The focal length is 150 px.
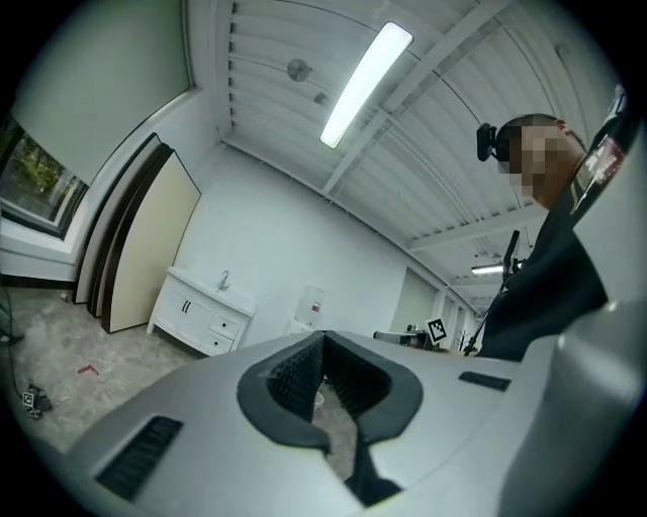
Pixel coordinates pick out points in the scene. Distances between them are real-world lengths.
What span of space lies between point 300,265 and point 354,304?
1070mm

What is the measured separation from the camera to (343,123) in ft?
3.502

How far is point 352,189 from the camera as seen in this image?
227.4 cm

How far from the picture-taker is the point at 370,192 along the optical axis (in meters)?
2.167

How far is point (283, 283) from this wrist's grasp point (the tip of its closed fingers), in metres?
2.048

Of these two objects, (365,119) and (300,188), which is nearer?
(365,119)

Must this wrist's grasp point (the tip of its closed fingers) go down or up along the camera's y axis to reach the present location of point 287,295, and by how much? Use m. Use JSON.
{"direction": "down", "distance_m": 0.462}

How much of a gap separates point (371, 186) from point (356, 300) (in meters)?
1.784

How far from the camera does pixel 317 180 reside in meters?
2.273

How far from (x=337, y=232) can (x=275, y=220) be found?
3.270 feet

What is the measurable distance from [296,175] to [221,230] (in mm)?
1370

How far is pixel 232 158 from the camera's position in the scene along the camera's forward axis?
2048 millimetres

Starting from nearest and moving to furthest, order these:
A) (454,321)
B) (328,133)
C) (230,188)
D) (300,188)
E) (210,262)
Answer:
(328,133) < (210,262) < (230,188) < (300,188) < (454,321)

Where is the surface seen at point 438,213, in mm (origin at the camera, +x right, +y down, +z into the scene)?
(1712, -662, 1899)

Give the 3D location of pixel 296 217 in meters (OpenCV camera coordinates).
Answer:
(-0.392, -0.625, 2.285)

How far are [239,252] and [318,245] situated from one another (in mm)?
1155

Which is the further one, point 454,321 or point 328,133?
point 454,321

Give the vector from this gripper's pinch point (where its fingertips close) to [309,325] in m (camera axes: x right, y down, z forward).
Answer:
(-0.156, 0.757, 1.632)

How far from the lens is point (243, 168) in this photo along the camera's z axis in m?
2.097

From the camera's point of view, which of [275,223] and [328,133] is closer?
[328,133]

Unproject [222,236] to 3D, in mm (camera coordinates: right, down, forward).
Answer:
(-1354, -294, 1867)

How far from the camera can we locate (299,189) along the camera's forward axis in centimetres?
238.1

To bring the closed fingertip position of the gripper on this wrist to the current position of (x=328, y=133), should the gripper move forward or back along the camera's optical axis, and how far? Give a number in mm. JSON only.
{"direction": "forward", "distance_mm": 1107}

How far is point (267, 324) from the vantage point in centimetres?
189.1

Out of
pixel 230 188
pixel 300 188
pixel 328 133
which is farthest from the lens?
pixel 300 188

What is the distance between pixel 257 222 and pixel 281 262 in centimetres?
67.0

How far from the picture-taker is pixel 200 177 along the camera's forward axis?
1.790 meters
